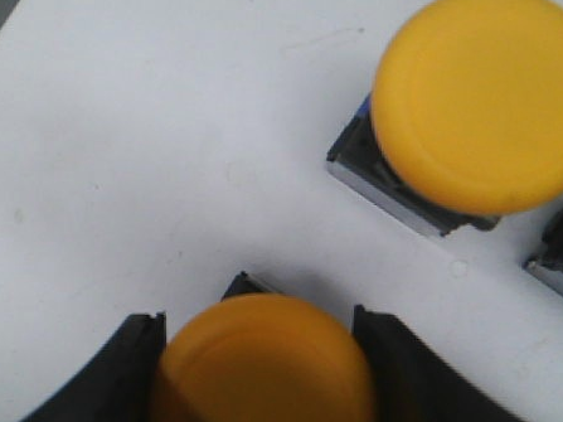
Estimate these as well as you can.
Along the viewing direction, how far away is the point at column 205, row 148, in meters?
Depth: 0.18 m.
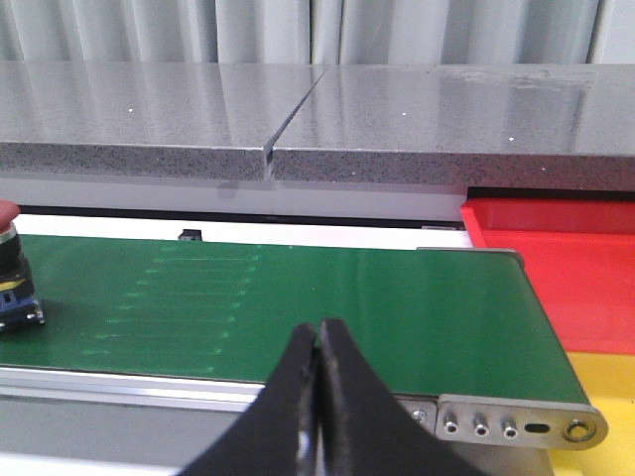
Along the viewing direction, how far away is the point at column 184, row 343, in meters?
Depth: 0.29 m.
